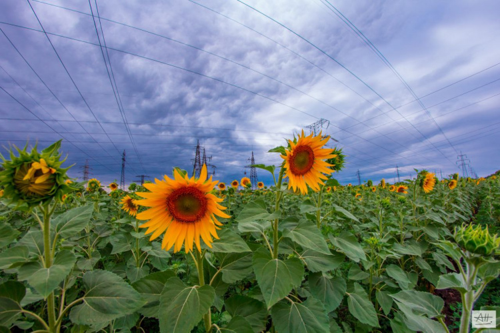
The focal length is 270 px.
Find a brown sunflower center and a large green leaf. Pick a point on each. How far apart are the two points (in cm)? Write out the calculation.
Brown sunflower center: pixel (187, 205), depth ≈ 67.4 cm
Large green leaf: pixel (105, 299), depth ≈ 57.6 cm
Difference in the image plane ≈ 24.6 cm
Depth difference = 67.4 − 57.6 = 9.8 cm
Straight-line distance = √(difference in the image plane² + depth difference²) = √(24.6² + 9.8²) = 26.5 cm
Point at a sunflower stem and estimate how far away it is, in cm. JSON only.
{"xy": [276, 208], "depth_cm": 75.4}
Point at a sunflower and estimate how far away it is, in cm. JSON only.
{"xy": [182, 211], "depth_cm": 67.5}
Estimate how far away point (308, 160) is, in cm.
88.2
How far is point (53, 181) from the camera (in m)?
0.51
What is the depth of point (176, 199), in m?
0.67
